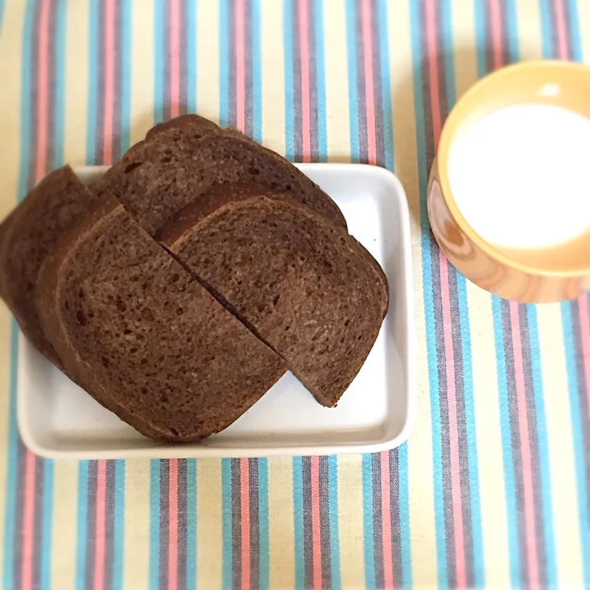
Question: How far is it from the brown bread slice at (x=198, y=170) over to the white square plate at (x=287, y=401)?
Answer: Approximately 13.0 cm.

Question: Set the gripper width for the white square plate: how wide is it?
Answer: Approximately 21.3 cm.

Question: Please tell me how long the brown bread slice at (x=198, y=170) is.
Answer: Approximately 11.9 cm.

